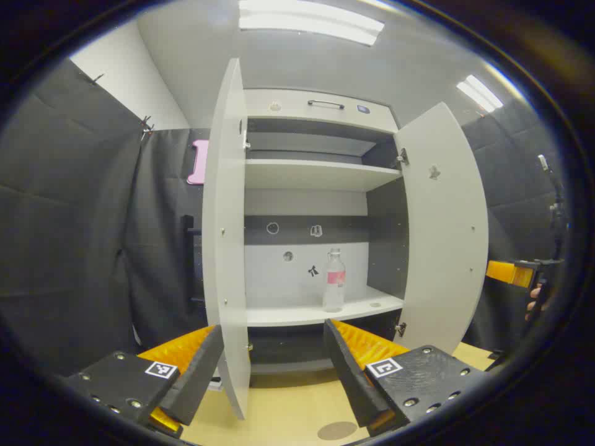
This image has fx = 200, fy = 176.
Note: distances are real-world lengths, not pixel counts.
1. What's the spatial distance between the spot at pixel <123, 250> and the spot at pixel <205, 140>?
approx. 957 mm
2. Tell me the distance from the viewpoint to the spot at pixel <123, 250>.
approx. 763 mm
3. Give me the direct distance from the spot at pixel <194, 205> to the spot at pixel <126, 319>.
approx. 865 mm
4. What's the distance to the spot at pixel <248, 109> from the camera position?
approx. 536 mm
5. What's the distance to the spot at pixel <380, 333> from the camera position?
approx. 603 mm
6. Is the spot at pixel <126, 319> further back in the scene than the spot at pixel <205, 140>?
nope
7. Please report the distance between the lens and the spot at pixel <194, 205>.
approx. 1024 mm
